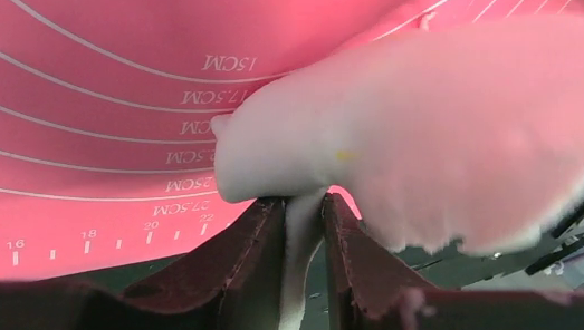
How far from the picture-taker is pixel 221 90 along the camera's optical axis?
131 millimetres

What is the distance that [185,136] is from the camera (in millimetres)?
139

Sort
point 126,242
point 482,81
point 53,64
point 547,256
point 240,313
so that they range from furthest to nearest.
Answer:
point 547,256 → point 126,242 → point 482,81 → point 53,64 → point 240,313

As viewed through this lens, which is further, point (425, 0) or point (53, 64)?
point (425, 0)

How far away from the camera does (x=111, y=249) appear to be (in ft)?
0.536

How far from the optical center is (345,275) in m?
0.082

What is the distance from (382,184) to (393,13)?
0.049m

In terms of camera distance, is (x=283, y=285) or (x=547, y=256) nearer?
(x=283, y=285)

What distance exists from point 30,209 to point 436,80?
4.53 inches

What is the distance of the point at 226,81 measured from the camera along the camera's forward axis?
0.128 metres

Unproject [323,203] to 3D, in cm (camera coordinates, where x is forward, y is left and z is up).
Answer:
(13.7, -0.9, -1.1)

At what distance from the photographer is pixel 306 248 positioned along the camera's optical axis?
0.142 m

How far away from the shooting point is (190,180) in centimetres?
15.4

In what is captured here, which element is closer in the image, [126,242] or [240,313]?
[240,313]

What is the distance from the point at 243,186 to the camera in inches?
5.46

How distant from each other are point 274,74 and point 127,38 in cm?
4.0

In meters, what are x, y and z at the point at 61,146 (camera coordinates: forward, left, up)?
(0.124, 0.057, 0.005)

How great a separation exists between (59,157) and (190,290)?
7.0cm

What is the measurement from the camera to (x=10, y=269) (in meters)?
0.150

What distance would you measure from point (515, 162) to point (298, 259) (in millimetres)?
65

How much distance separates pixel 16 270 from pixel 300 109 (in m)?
0.100

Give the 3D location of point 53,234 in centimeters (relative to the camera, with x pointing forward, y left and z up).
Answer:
(14.6, 7.0, -2.0)

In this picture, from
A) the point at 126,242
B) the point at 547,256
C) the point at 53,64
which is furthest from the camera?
the point at 547,256
